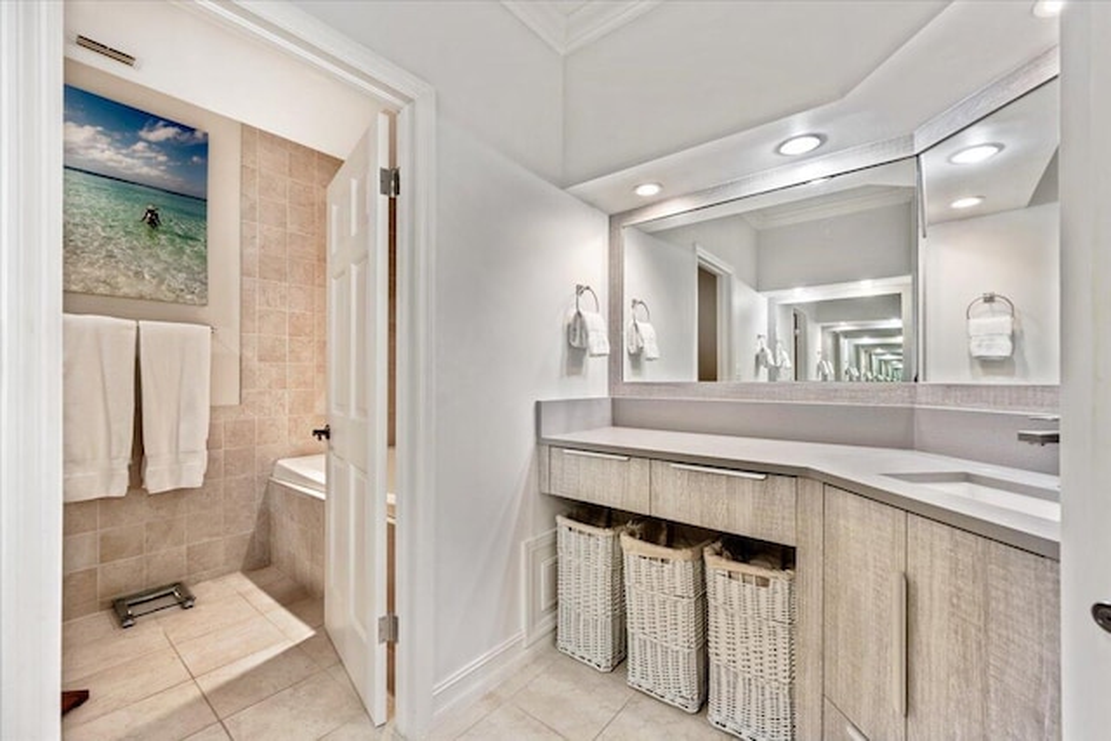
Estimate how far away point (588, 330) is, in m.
2.145
